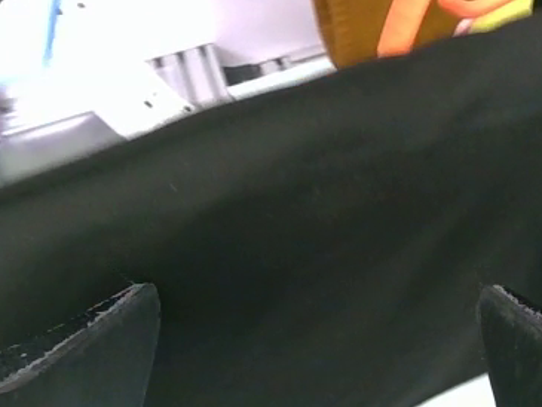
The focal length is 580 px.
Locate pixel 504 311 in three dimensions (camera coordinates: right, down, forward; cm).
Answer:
(5.2, 2.4, 12.4)

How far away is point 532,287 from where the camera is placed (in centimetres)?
21.7

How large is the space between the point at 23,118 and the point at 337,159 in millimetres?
714

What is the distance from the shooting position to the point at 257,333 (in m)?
0.171

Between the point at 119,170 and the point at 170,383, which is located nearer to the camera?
the point at 119,170

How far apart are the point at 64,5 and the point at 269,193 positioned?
0.384 metres

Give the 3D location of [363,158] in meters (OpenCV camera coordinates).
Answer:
(0.024, -0.012, 0.152)

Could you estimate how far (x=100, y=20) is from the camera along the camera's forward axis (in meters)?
0.479

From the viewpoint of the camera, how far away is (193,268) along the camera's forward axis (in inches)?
5.86

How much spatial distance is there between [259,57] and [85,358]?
73.3 centimetres

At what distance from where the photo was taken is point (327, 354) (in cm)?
18.9

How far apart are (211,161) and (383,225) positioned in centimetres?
5.7

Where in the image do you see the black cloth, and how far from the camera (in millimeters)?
(330, 259), 167 millimeters

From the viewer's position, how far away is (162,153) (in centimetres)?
13.9

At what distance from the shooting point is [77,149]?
0.736m

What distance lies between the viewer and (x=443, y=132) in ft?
0.517

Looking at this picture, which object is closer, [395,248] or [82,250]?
[82,250]
